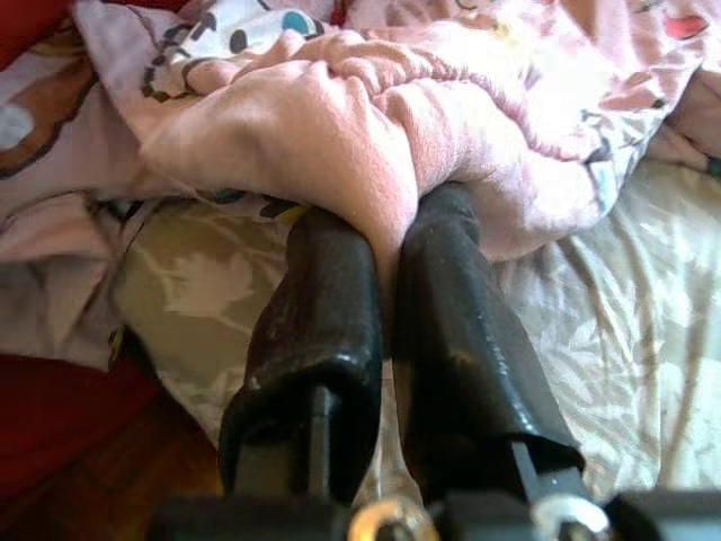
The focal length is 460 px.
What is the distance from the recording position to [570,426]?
32.5cm

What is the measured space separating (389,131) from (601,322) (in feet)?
1.192

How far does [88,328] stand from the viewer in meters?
0.406

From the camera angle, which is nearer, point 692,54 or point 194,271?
point 194,271

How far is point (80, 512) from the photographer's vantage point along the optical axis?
75.4cm

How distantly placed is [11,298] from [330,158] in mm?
465

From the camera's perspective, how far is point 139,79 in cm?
36.3

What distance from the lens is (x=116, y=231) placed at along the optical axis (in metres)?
0.386

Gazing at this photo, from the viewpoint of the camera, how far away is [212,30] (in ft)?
1.290

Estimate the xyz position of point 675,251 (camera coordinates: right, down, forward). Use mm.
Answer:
(303, -14, 420)

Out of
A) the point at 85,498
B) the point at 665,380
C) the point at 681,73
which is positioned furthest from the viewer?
the point at 85,498

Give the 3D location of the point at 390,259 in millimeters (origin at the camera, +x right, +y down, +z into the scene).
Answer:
(5, -1, 68)

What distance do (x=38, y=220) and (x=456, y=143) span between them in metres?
0.383

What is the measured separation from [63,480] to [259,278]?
693 millimetres

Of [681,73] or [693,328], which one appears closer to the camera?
[693,328]

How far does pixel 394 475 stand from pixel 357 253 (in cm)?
29.8

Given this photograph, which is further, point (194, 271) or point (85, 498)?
point (85, 498)

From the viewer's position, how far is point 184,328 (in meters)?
0.373

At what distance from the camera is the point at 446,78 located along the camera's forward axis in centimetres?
10.0

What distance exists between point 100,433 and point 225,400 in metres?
0.556

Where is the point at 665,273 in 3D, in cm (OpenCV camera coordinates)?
(28.3, 0.6, 40.6)

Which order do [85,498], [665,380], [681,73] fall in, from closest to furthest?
[665,380] → [681,73] → [85,498]

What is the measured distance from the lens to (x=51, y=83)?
1.275 feet
